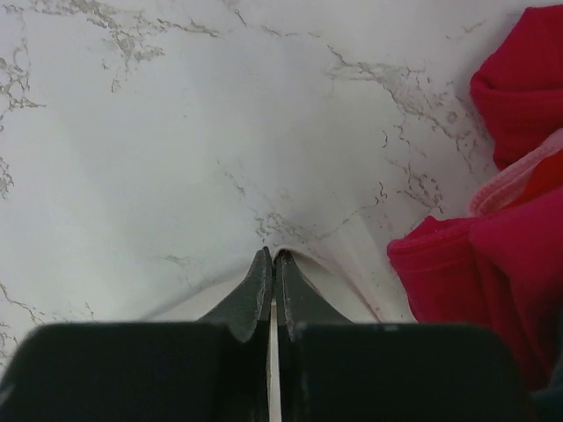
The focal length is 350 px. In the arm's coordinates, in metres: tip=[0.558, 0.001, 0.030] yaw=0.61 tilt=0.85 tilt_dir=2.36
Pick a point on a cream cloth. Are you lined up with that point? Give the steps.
Cream cloth: pixel (332, 285)
Spot straight below the gripper: (280, 255)
Offset right in the picture ≈ 0.024 m
Offset up in the picture ≈ -0.013 m
Picture right, in the arm's axes = (cos(yaw), sin(yaw)) = (cos(0.61), sin(0.61)) = (0.820, 0.573)
Picture up, in the arm's axes = (-sin(yaw), cos(yaw)) = (-0.573, 0.820)
Move = offset right · picture right + offset up · picture up = 0.024 · (0.820, 0.573) + (-0.013) · (-0.573, 0.820) = (0.027, 0.003) m
Target = tip + move = (0.558, 0.001) + (0.027, 0.003) = (0.585, 0.004) m
Length of the move = √(0.027² + 0.003²) = 0.027 m
Lined up (within 0.02 m)? 0.027 ≥ 0.02, so no
